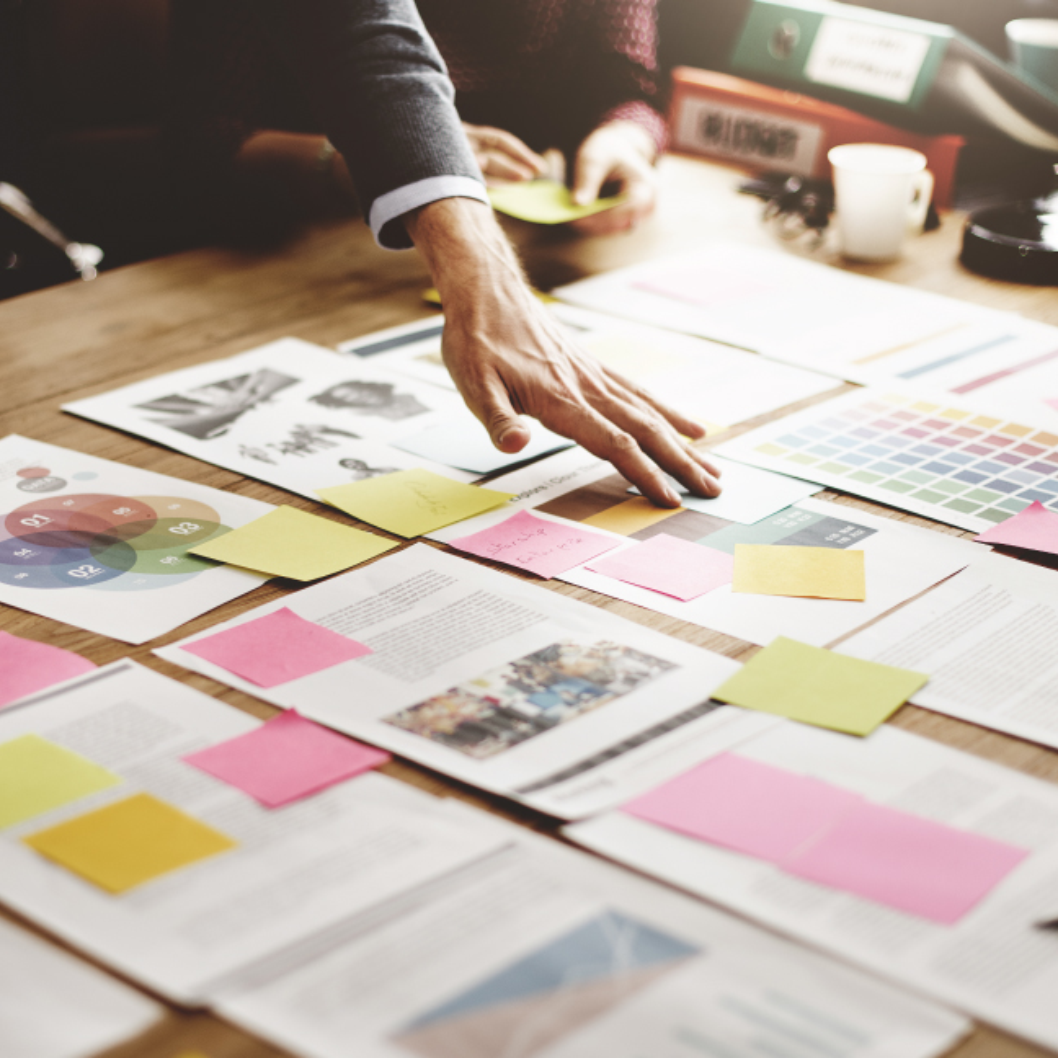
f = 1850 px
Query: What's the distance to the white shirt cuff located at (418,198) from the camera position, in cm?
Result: Around 121cm.
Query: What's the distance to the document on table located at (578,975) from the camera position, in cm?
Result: Around 70cm.
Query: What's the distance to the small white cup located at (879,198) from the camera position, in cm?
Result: Around 148cm.
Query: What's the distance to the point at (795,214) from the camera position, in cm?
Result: Around 159cm.
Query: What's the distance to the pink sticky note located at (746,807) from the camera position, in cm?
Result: Around 79cm.
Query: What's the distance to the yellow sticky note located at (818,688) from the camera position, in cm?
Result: Around 87cm.
